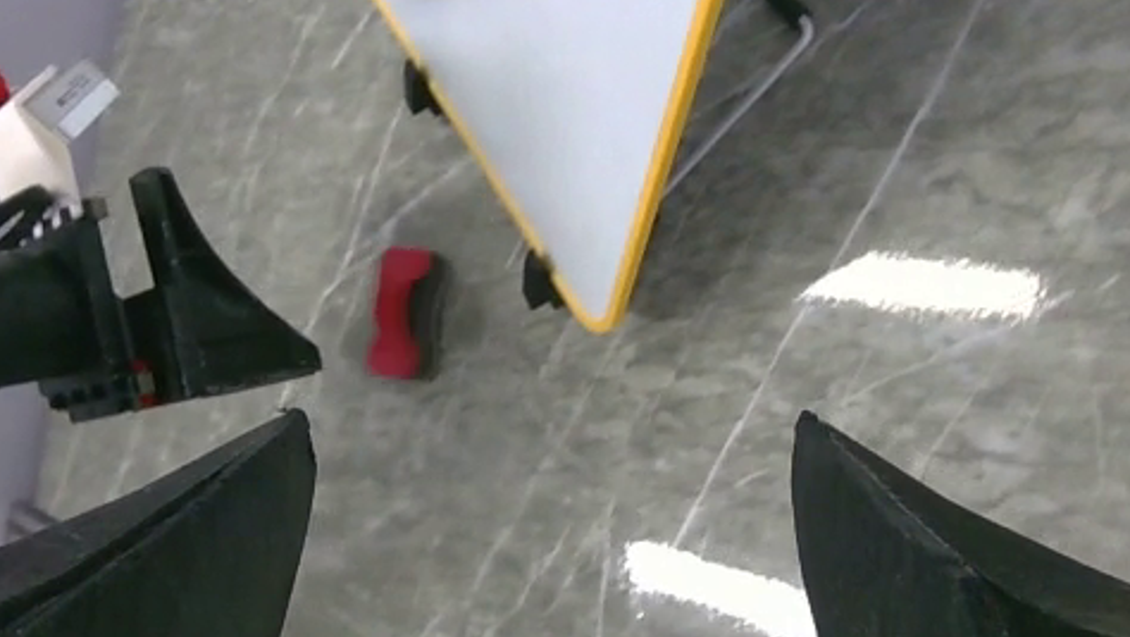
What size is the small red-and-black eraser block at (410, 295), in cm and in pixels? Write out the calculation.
Real size: about 6.9 cm
Endpoints: (398, 377), (418, 250)
Apparent size = sqrt((418 - 398)^2 + (377 - 250)^2) = 129 px
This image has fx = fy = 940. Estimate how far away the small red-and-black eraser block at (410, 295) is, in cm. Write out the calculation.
Depth = focal length * real size / apparent size = 940 * 6.9 / 129 = 50.3 cm
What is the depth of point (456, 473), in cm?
49.9
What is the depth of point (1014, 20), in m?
0.353
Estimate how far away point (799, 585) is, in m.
0.378
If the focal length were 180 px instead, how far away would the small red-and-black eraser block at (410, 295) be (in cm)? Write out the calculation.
Depth = focal length * real size / apparent size = 180 * 6.9 / 129 = 9.6 cm
